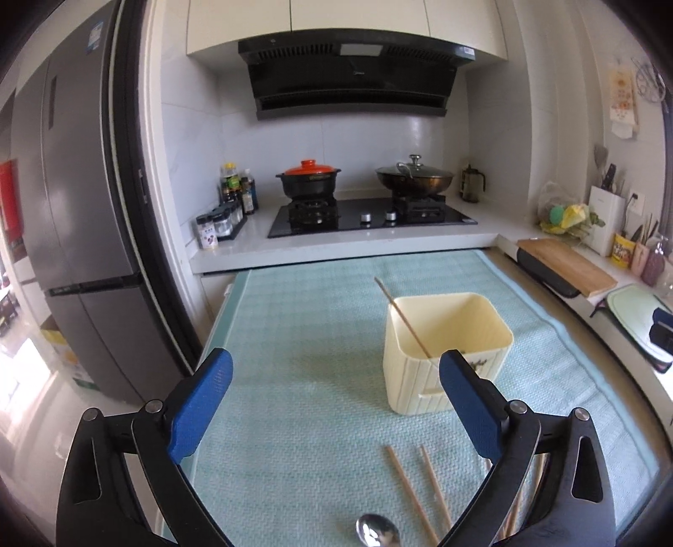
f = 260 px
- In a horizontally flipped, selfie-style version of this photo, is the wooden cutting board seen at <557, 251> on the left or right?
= left
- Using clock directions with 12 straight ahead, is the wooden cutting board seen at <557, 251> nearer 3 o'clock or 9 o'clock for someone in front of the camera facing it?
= 9 o'clock
